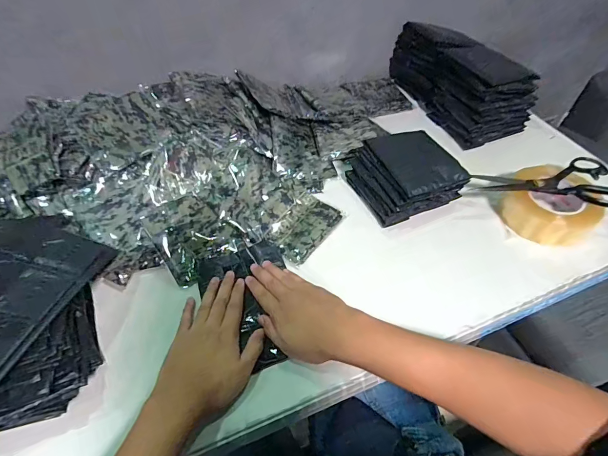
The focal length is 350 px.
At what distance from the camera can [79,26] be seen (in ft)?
1.848

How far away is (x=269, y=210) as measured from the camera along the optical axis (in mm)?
570

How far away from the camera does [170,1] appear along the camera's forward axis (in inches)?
23.49

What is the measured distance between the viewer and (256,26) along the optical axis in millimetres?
654

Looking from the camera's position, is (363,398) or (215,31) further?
(215,31)

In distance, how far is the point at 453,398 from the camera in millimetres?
347

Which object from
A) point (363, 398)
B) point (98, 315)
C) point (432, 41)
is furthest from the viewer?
point (432, 41)

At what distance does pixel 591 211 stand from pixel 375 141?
0.339 metres

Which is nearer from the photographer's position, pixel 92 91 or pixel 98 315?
pixel 98 315

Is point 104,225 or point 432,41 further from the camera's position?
point 432,41

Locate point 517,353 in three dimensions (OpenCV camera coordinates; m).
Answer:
(0.566, 0.333, 0.914)

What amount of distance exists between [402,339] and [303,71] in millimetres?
597

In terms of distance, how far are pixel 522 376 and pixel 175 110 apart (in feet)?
1.958

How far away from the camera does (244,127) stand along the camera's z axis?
614 millimetres

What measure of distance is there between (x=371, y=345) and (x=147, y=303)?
0.319 metres

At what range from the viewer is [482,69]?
608 millimetres

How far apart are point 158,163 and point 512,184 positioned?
1.825ft

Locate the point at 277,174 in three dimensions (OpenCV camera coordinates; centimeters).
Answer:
(-4.8, -9.6, 61.8)

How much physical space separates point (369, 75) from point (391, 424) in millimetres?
733

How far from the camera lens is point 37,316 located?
0.378 m

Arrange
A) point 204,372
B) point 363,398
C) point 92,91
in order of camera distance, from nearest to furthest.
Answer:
1. point 204,372
2. point 363,398
3. point 92,91

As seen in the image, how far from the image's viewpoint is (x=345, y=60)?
788mm

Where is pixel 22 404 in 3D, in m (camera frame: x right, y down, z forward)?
(-0.293, 0.184, 0.360)
